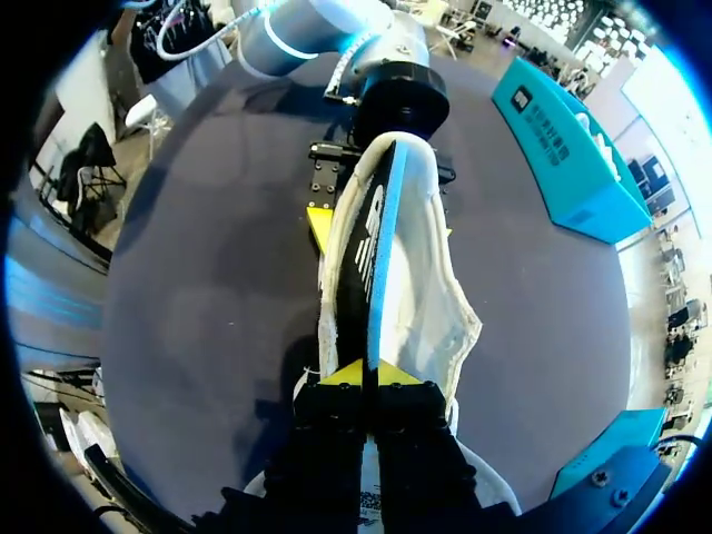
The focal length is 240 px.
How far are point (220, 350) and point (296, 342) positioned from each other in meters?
0.073

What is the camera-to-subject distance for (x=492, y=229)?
10.06 inches

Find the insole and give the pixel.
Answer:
(373, 246)

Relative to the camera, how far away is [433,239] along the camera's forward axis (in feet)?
0.442

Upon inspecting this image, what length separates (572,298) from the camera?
253mm

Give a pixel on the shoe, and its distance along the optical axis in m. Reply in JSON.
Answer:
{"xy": [428, 313], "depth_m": 0.136}

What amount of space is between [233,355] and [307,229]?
137mm

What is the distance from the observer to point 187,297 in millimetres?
176

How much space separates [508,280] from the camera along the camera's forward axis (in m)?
0.238

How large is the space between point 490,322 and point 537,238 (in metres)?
0.158

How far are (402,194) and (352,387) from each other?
0.106 metres

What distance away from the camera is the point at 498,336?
0.710 ft

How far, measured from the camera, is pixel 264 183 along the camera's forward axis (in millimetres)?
224

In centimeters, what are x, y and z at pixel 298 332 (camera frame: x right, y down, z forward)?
(-6.2, 5.0, 18.8)

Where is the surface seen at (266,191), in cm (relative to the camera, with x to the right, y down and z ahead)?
(-11.2, -8.7, 22.2)

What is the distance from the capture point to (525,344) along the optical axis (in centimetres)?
21.9

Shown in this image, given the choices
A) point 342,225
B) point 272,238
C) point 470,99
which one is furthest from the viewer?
point 470,99

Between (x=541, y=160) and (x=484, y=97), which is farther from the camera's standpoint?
(x=484, y=97)

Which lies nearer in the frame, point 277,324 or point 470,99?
point 277,324
